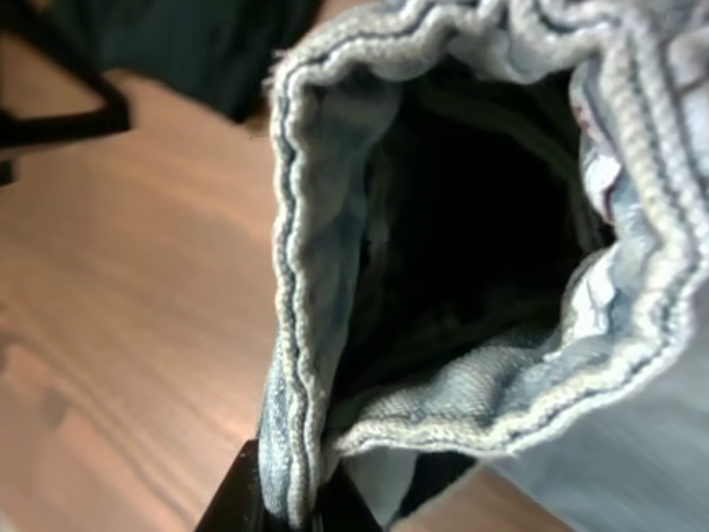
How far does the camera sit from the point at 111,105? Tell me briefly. Looks like 187 millimeters.
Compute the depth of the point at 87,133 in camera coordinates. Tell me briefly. Maybe 175 millimeters.
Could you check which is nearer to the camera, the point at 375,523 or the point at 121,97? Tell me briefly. The point at 375,523 is closer to the camera.
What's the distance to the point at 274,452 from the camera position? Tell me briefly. 75 millimeters or so.
